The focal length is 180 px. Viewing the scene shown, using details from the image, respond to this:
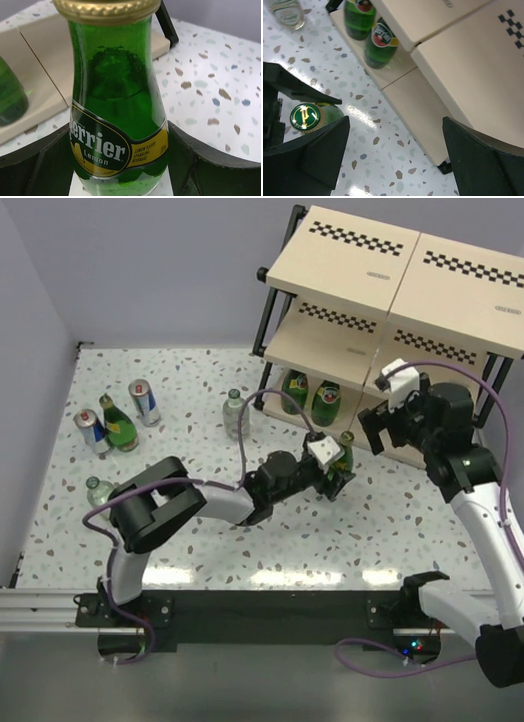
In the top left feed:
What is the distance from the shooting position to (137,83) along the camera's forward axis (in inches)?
3.08

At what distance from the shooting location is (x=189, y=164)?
8.5 cm

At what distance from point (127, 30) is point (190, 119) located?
9.60 inches

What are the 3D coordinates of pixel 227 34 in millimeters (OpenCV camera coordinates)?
(232, -152, 414)

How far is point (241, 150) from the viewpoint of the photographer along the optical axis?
24.8 centimetres

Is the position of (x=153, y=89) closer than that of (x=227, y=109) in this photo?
Yes

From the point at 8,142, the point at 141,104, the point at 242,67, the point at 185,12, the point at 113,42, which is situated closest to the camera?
the point at 113,42

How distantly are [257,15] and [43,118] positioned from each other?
50.4cm

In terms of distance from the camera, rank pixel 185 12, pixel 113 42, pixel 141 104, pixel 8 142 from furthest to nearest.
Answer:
pixel 185 12
pixel 8 142
pixel 141 104
pixel 113 42

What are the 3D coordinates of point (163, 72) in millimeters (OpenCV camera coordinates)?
(63, -49, 338)

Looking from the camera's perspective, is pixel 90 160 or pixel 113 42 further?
pixel 90 160

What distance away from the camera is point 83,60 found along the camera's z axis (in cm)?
7.0

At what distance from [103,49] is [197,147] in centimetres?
6.5

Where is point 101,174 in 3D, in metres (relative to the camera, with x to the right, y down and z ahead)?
(-0.016, 0.041, 0.095)

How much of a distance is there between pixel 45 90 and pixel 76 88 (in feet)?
0.73

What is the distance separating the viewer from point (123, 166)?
0.09 m

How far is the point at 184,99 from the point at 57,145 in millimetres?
241

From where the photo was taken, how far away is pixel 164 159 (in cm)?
10.5

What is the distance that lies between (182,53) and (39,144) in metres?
0.34

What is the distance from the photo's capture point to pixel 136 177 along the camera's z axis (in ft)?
0.32

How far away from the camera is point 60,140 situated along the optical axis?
0.10 meters

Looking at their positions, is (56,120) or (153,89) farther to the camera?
(56,120)

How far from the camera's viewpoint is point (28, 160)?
73 mm
